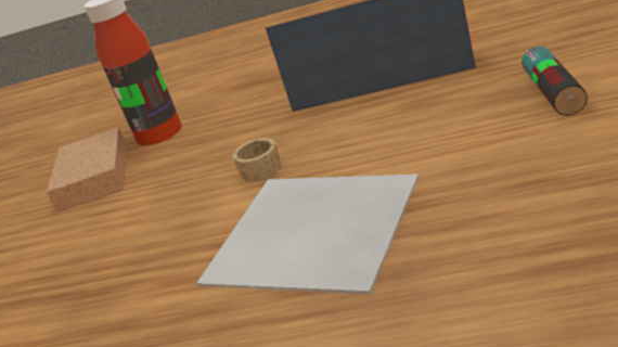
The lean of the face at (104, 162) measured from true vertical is 90°.
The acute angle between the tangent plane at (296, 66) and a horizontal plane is 90°.
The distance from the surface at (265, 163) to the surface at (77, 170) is 0.16 m.
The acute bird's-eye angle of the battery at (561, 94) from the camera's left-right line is 89°.
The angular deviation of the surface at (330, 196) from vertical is 90°.
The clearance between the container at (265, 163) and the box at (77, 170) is 0.10 m.
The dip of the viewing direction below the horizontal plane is 29°.
